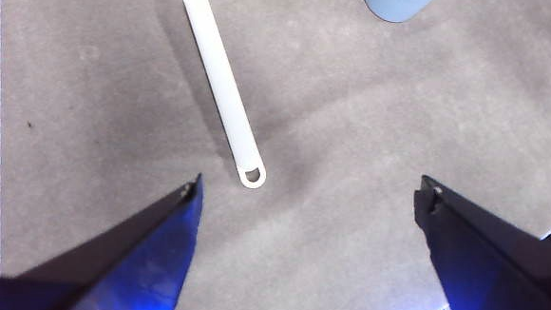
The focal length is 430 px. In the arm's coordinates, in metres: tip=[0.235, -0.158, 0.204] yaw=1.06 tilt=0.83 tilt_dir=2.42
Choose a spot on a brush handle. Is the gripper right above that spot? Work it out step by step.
Brush handle: at (248, 160)
Where the gripper would land: (251, 261)
Gap right in the image ≈ -0.008 m
Gap up in the image ≈ 0.069 m
Image right, in the arm's axes = (cos(yaw), sin(yaw)) = (cos(1.06), sin(1.06)) = (0.489, 0.872)
Image up, in the arm's axes = (-sin(yaw), cos(yaw)) = (-0.872, 0.489)
Move = gap right × image right + gap up × image up = -0.008 × (0.489, 0.872) + 0.069 × (-0.872, 0.489) = (-0.064, 0.027) m
New position = tip + move = (0.235, -0.158) + (-0.064, 0.027) = (0.171, -0.131) m
Distance to move = √((-0.064)² + 0.027²) = 0.069 m
Lined up (within 0.02 m)? 0.069 ≥ 0.02, so no
